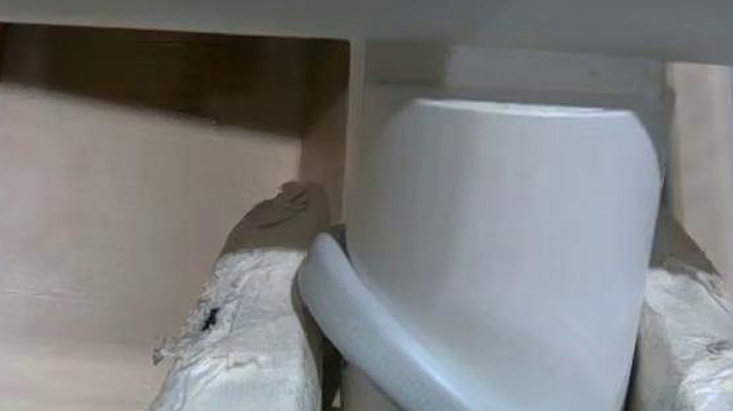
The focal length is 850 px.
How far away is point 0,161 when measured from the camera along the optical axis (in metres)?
0.67

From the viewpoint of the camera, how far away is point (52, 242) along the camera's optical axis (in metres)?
0.67

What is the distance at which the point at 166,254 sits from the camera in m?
0.70

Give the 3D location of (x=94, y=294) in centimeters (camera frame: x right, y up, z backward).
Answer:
(-20.9, -6.9, -66.3)

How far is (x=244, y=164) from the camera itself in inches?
29.76

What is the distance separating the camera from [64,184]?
0.69 m

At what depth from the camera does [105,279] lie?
674 mm

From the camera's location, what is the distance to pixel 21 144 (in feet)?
2.24

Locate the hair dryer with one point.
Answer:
(496,288)

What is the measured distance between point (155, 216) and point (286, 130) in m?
0.15

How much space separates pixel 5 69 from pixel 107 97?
0.261ft

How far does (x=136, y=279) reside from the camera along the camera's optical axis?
26.93 inches

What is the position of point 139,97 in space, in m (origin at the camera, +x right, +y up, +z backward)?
(-0.191, 0.090, -0.737)
